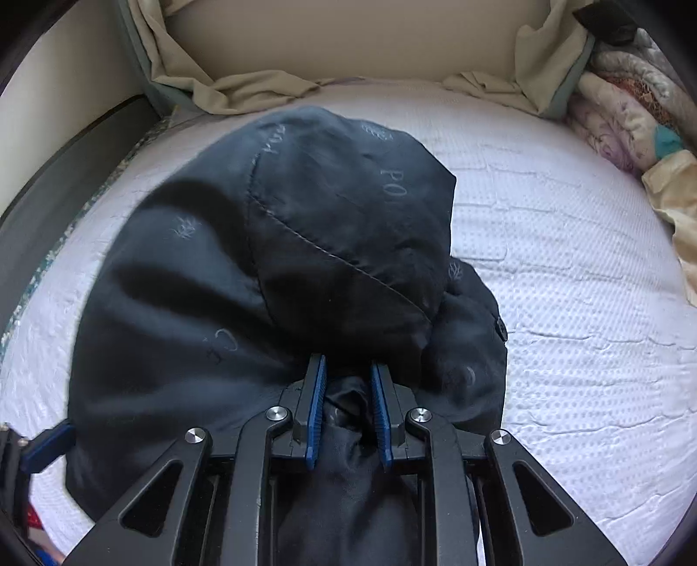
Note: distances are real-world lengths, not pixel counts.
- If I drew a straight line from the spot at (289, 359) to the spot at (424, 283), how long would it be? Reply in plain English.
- About 6.9 centimetres.
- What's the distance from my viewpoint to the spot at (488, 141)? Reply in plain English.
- 29.8 centimetres from the camera.
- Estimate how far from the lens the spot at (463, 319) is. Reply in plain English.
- 12.5 centimetres, roughly.
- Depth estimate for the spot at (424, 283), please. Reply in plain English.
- Around 11.5 centimetres.
